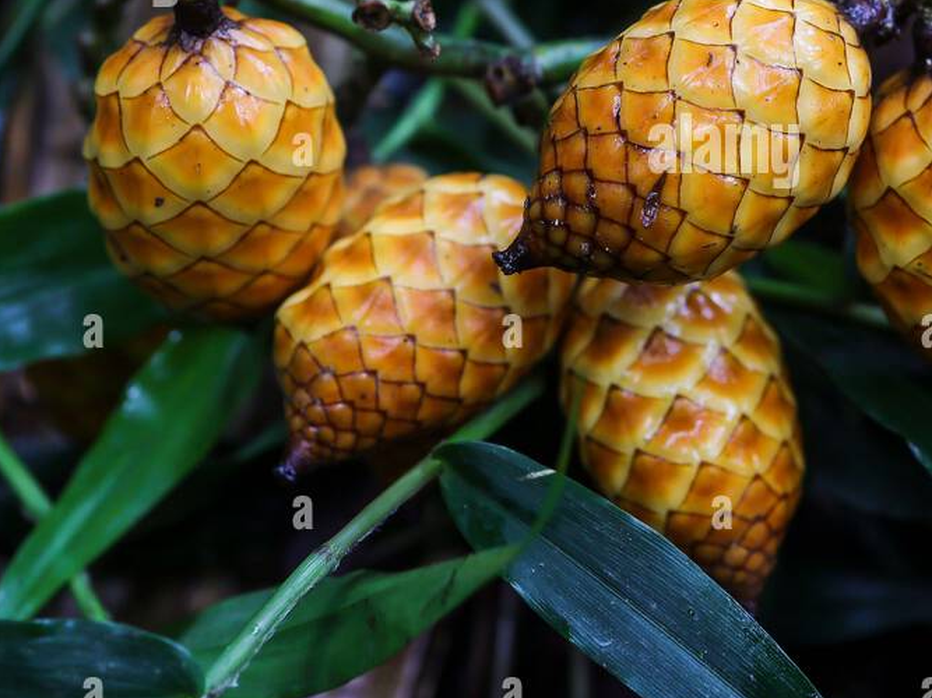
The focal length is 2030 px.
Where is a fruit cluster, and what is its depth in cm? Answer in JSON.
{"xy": [693, 217], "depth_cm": 12.8}
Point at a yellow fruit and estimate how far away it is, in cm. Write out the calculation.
Pixel: (699, 136)
Edges: (506, 267), (851, 27)
Apparent size = √((851 - 506)² + (267 - 27)²) = 420 px
Real size ≈ 2.7 cm
Depth = focal length × real size / apparent size = 2030 × 2.7 / 420 = 13.1 cm
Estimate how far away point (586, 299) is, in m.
0.143
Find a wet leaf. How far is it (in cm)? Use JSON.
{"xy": [639, 610], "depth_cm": 13.5}
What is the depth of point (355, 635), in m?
0.135
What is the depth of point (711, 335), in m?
0.141
